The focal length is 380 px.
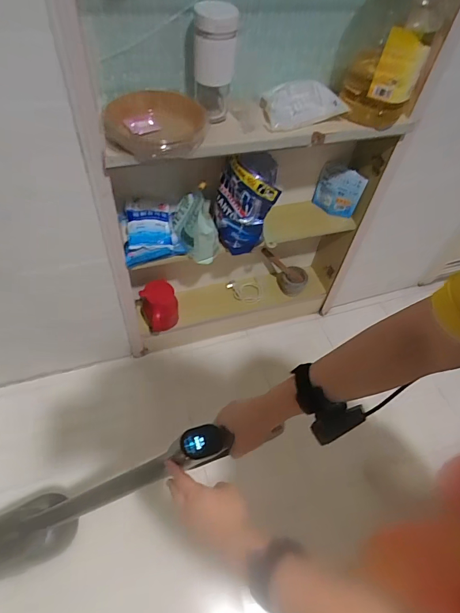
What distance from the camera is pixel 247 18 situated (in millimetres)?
722

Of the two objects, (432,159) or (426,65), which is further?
(432,159)

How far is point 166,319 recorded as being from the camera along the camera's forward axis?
1246 millimetres

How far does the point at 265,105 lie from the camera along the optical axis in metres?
0.836

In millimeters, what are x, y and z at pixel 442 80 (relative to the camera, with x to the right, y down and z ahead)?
(460, -489, 825)

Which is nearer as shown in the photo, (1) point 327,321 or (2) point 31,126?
(2) point 31,126

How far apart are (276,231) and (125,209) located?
42.3cm

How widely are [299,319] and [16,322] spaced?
978 millimetres

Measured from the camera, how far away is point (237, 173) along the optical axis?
878 millimetres

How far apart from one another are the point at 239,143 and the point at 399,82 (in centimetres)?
33.7

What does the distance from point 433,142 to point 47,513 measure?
1170 millimetres

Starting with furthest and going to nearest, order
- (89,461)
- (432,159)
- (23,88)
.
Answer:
1. (89,461)
2. (432,159)
3. (23,88)

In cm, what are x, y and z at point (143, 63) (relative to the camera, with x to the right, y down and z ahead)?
(-17.6, -49.9, 78.1)

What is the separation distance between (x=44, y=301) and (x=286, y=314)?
2.774 feet

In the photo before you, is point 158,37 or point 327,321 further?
point 327,321

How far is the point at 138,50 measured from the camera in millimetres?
754

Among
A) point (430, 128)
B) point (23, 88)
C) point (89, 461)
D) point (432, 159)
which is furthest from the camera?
point (89, 461)

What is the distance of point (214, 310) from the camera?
4.529 feet

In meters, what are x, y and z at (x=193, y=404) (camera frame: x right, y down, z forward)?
(-0.127, 0.346, 1.345)

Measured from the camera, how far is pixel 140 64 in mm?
777

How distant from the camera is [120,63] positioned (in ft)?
2.464

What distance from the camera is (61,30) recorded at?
0.617m

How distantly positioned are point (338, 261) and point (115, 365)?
0.857m
